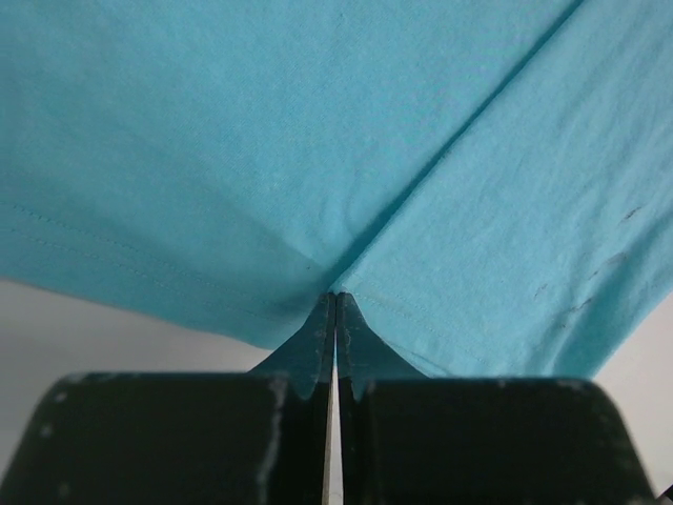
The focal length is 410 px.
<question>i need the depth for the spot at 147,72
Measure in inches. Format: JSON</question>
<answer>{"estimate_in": 4.4}</answer>
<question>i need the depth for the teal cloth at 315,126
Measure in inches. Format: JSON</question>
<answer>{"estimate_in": 5.1}</answer>
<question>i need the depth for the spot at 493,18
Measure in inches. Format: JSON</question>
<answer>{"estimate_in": 5.1}</answer>
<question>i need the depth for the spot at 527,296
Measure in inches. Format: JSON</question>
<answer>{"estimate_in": 7.2}</answer>
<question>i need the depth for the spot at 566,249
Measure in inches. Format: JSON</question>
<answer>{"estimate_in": 7.1}</answer>
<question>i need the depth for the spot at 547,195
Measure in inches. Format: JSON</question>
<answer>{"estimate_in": 6.5}</answer>
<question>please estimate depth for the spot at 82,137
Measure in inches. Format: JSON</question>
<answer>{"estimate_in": 4.4}</answer>
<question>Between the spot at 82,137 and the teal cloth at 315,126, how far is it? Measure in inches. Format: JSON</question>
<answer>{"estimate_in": 2.6}</answer>
